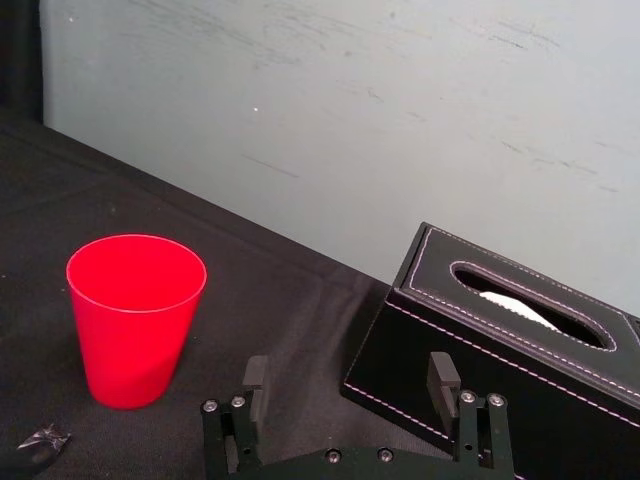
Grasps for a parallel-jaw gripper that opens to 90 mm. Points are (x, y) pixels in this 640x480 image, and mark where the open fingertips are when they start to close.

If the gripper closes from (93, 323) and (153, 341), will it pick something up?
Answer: No

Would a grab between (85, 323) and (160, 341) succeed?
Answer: No

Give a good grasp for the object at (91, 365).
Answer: [[42, 309], [218, 314]]

